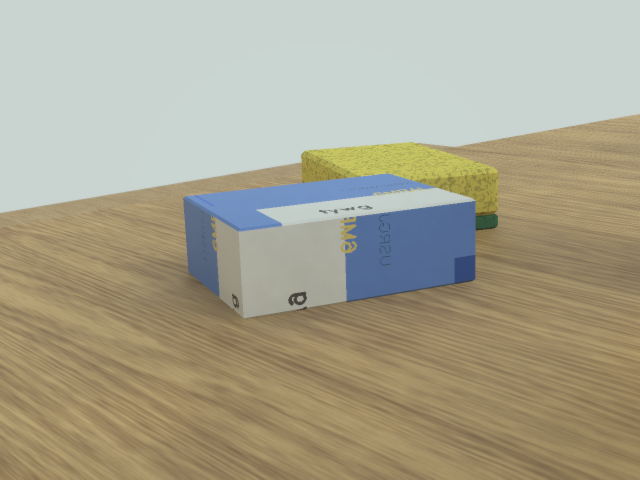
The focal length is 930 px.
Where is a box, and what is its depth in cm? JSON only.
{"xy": [328, 242], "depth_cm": 29.8}
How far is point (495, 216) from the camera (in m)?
0.399
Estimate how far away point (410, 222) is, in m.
0.309
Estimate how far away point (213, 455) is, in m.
0.203
